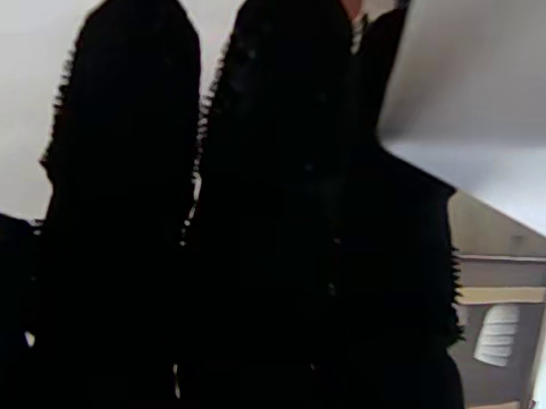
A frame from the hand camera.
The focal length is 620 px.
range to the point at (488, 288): 99 centimeters
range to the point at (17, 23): 54 centimeters
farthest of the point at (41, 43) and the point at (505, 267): The point at (505, 267)
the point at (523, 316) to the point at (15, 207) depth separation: 49 centimeters
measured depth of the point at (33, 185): 57 centimeters
